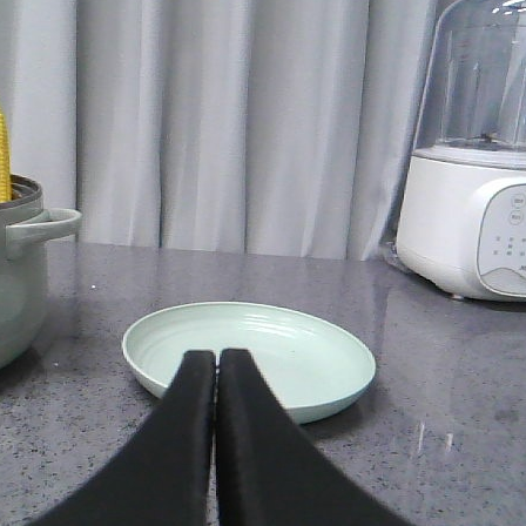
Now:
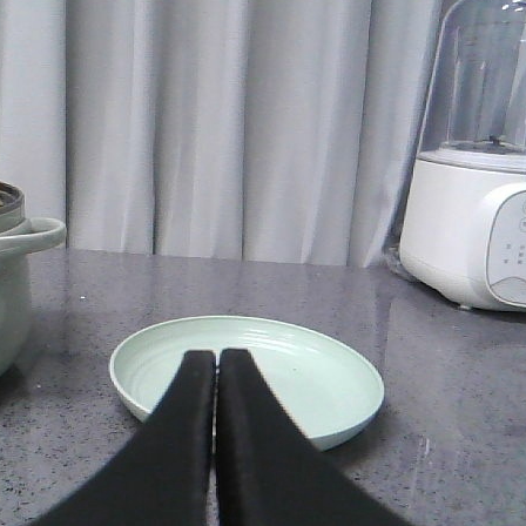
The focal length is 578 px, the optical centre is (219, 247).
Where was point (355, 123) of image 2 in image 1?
[353, 122]
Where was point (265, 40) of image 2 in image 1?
[268, 42]
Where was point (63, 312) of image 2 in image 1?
[76, 300]
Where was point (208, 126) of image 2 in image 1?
[212, 124]
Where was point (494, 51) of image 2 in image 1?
[487, 52]
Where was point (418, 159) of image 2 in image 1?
[414, 155]
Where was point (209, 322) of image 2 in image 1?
[214, 308]
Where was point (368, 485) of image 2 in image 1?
[359, 450]
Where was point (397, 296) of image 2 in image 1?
[393, 287]
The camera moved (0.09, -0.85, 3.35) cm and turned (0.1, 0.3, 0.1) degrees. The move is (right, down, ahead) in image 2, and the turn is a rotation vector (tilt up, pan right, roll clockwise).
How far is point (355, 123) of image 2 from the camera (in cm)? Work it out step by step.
Same point in image 1: (353, 122)
Lens distortion: small
With the camera's turn undone = (353, 122) rotated by (-0.1, -0.3, -0.1) degrees = (350, 123)
Shift in x = 350 - 355 = -5 px, too small to triangulate
Estimated depth ≈ 78.8 cm
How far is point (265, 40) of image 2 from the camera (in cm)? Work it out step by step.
Same point in image 1: (268, 42)
Lens distortion: small
With the camera's turn undone = (268, 42) rotated by (-0.1, -0.3, -0.1) degrees = (265, 43)
Shift in y = 43 - 40 = 3 px, too small to triangulate
Estimated depth ≈ 76.3 cm
